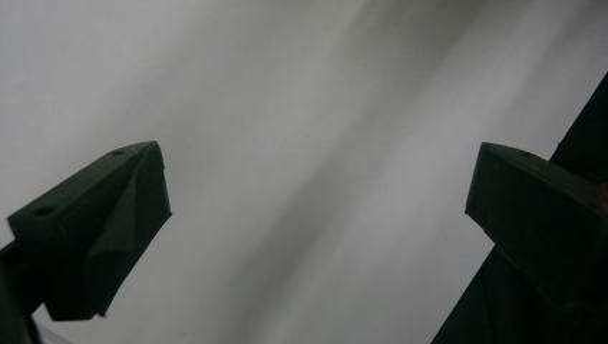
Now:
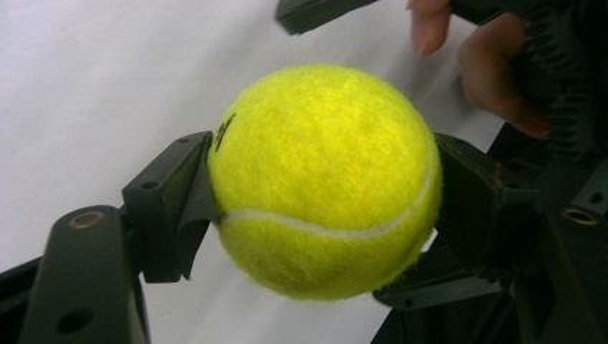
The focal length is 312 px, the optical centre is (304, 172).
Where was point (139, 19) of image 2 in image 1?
out of view
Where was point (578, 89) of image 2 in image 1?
out of view
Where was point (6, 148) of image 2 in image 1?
[122, 63]
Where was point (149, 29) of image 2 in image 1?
out of view
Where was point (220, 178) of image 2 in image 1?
moved
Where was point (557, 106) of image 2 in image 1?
moved
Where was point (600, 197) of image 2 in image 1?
out of view
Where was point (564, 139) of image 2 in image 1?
moved
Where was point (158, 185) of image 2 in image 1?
on the gripper
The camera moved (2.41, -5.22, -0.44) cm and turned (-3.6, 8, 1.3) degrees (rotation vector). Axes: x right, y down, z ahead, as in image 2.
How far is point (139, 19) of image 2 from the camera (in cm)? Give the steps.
In image 1: out of view, so can't triangulate
Estimated depth ≈ 15.4 cm
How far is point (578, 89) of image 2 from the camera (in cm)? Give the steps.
In image 1: out of view, so can't triangulate
Estimated depth ≈ 9.3 cm
